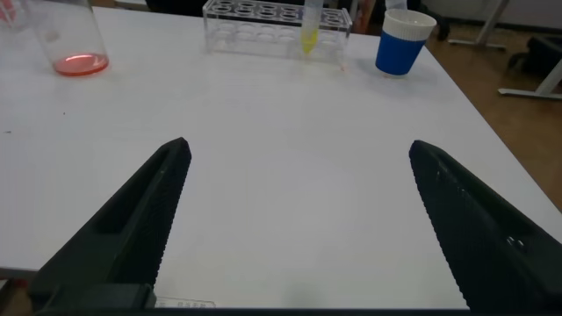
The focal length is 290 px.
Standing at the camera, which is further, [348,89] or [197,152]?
[348,89]

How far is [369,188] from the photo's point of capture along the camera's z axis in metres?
0.301

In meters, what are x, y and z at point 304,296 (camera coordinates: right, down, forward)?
(0.019, 0.102, 0.215)

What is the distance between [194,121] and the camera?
35.6 centimetres

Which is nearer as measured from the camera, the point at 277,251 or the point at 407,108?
the point at 277,251

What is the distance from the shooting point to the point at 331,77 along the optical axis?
0.467m

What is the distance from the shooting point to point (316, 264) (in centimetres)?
23.5

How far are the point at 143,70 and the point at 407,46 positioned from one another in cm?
41.0

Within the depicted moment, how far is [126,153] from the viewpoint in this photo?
30.6 centimetres

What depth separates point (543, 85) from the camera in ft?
6.275

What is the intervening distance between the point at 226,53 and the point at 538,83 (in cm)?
272.6

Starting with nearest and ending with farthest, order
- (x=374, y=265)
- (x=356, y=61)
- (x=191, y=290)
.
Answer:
1. (x=191, y=290)
2. (x=374, y=265)
3. (x=356, y=61)

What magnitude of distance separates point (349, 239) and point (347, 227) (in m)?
0.012

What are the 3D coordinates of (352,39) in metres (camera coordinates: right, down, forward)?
(0.155, -0.256, 0.596)

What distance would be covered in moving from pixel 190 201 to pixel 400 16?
430 mm

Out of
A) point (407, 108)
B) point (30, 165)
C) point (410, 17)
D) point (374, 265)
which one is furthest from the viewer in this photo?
point (410, 17)

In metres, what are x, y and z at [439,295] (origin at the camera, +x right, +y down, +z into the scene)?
(0.128, 0.107, 0.225)

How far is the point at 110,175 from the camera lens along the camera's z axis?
0.926ft

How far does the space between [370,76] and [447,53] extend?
2.521m

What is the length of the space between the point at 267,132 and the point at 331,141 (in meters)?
0.080

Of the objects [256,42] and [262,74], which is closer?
[262,74]

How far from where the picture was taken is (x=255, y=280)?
221 mm

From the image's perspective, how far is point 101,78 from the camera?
40.9cm
